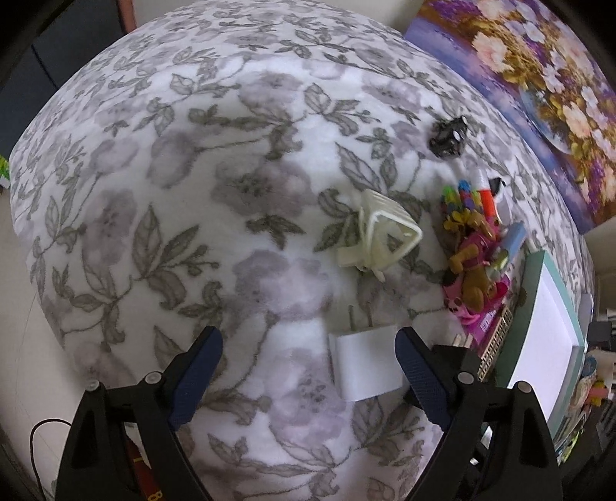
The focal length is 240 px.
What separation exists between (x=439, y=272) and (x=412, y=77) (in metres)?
0.273

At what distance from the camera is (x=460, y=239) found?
0.154 metres

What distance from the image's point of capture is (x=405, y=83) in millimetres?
196

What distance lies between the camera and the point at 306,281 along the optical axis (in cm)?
15.5

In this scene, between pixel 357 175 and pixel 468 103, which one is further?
pixel 468 103

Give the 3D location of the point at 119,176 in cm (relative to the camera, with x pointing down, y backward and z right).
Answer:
(-7.7, -14.7, -16.4)

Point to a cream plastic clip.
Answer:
[379, 235]

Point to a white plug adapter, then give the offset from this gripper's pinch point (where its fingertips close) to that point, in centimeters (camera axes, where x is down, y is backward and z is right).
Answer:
(366, 364), offset (2.3, 0.5, 3.5)

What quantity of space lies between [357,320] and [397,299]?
0.114ft

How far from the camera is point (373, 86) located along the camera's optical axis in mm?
202

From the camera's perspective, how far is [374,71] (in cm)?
21.4

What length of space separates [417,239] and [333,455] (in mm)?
161

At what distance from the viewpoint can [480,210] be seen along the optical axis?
15.3 cm

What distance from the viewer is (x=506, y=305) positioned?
16.4cm

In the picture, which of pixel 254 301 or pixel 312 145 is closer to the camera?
pixel 254 301

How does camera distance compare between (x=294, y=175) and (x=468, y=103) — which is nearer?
(x=294, y=175)

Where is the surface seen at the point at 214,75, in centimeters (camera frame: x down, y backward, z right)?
(-20.4, -17.9, -10.0)

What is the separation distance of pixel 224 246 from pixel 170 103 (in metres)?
0.170

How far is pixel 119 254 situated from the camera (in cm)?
13.8
